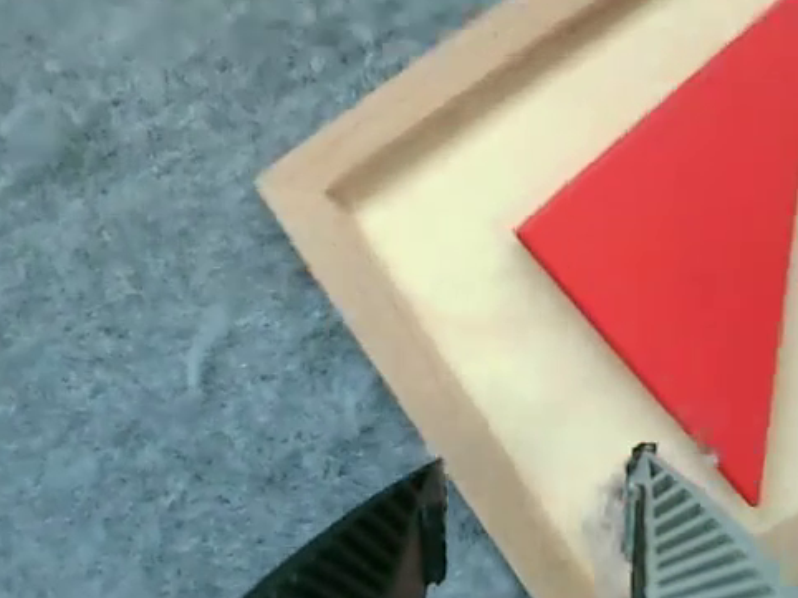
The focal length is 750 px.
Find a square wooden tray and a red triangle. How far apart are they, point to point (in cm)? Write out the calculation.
Square wooden tray: at (401, 204), depth ≈ 13.9 cm
Red triangle: at (666, 241), depth ≈ 13.3 cm
Difference across the image ≈ 4.8 cm
Depth difference = 13.9 − 13.3 = 0.6 cm
Total distance = √(difference across the image² + depth difference²) = √(4.8² + 0.6²) = 4.8 cm
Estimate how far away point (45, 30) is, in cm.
14.5
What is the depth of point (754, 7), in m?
0.129
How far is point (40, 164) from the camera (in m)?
0.148
